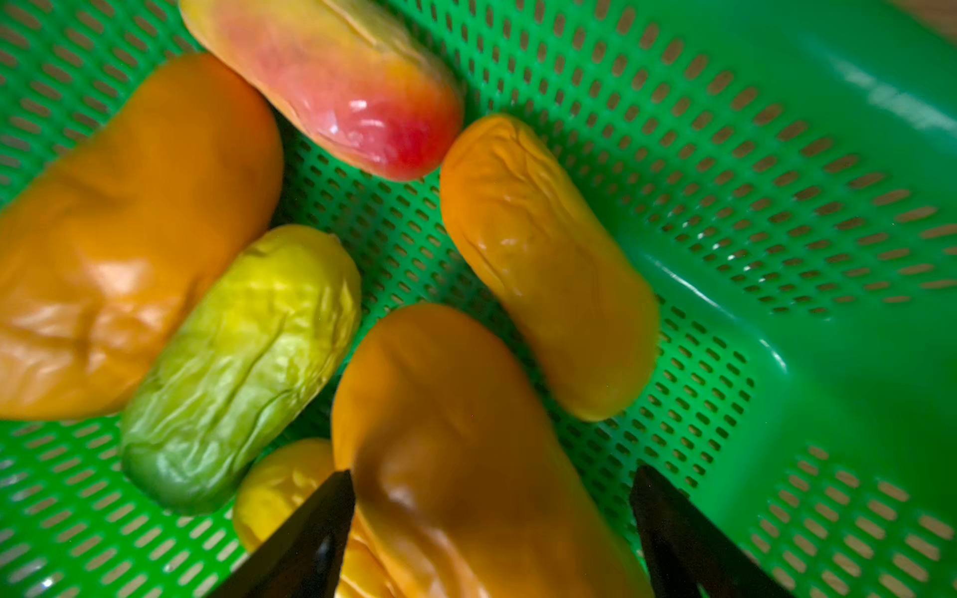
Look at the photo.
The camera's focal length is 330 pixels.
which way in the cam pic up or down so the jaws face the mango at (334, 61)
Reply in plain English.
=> To point straight at the mango at (334, 61), the robot's hand shifts in its camera picture up.
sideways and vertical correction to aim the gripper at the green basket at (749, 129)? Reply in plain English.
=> Lining the jaws up with the green basket at (749, 129) requires a translation of 76 mm to the right and 85 mm up.
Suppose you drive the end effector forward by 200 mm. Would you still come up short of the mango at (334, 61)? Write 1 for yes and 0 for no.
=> 0
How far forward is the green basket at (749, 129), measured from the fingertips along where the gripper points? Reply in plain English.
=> In the gripper's forward direction, the gap from the tips to the green basket at (749, 129) measures 45 mm.
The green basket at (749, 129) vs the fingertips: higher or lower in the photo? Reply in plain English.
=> The green basket at (749, 129) is higher in the photo.
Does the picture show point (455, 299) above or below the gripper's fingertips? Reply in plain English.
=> Point (455, 299) appears above the gripper's fingertips in the picture.
